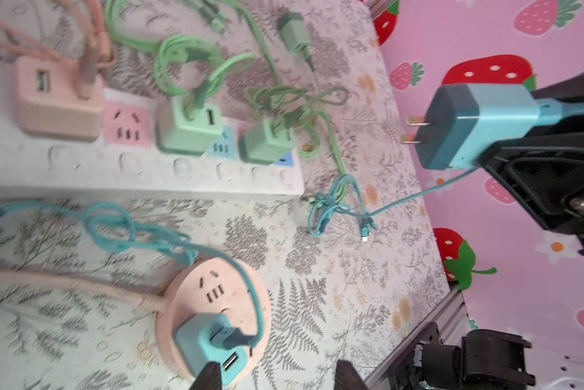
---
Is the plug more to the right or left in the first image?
Left.
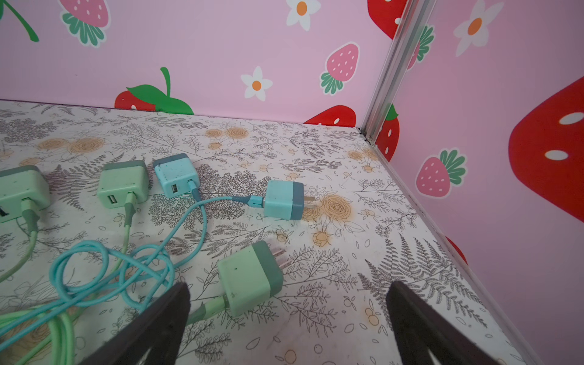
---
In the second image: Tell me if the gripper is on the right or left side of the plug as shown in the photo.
Right.
